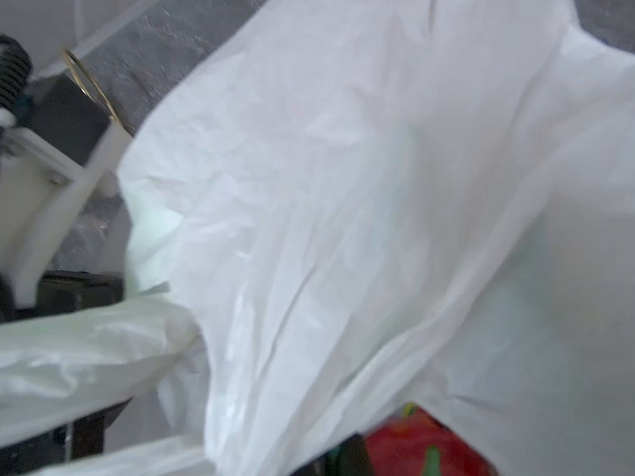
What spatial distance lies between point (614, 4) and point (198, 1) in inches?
15.32

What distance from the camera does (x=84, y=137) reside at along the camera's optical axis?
0.512 ft

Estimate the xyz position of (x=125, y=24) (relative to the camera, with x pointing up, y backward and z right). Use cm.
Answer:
(19.4, -34.8, -18.5)

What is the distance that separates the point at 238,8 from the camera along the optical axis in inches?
13.31

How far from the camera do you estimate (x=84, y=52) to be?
0.344 metres

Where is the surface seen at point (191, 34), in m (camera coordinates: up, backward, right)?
(0.180, -0.336, -0.118)

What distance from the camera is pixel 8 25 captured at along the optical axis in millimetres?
371

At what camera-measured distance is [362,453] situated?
0.214ft

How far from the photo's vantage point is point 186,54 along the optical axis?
330 millimetres

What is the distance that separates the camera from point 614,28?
0.927 feet

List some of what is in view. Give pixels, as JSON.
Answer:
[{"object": "dragon fruit", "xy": [428, 457]}]

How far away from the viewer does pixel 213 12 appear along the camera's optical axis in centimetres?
34.0
